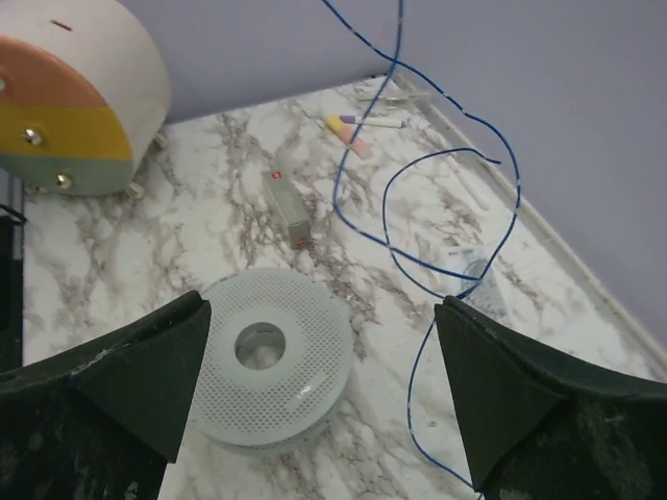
How far do the arm's fingertips sit from the small grey box at (286, 202), in centimeters? Reply in plain English. About 44.0 cm from the small grey box at (286, 202).
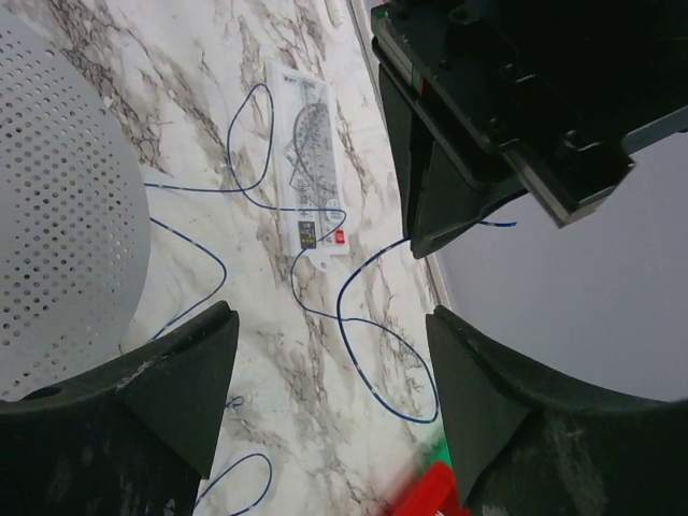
How far do the arm's fingertips sit from the perforated disc, in centimeters? Reply in plain English. About 12.4 cm from the perforated disc.
